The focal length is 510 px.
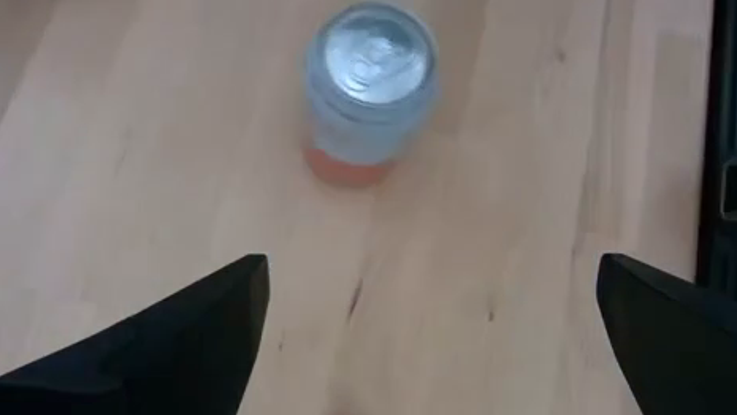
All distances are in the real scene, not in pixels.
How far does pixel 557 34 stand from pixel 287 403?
1.052 feet

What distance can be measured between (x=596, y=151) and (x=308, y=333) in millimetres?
239

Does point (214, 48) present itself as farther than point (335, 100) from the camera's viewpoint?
Yes

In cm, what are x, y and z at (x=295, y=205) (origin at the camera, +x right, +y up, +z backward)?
(-4.6, 0.2, -32.9)

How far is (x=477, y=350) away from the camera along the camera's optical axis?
32.8 cm

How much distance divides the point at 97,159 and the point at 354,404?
0.712 ft

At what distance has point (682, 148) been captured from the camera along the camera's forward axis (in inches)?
14.86

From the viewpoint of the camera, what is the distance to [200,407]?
0.080m

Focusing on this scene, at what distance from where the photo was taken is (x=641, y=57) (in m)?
0.388

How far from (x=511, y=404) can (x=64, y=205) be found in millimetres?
300

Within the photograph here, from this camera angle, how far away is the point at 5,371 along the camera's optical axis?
0.291 metres

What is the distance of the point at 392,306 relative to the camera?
32.6 centimetres

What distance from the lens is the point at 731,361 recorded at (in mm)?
69

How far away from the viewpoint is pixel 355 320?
0.321m

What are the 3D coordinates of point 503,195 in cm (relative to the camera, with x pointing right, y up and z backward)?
(9.2, 0.8, -34.9)

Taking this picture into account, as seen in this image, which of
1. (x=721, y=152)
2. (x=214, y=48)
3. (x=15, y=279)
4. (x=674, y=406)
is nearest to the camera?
(x=674, y=406)

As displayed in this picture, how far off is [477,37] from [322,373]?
25.6cm

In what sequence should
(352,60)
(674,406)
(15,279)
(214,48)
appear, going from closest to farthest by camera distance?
(674,406) < (352,60) < (15,279) < (214,48)

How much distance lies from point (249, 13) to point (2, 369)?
0.261 metres

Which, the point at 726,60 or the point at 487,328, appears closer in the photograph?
the point at 487,328

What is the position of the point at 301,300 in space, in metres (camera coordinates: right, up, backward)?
(-0.041, -0.057, -0.319)

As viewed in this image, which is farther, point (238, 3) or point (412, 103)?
point (238, 3)

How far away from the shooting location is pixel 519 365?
33.0 cm
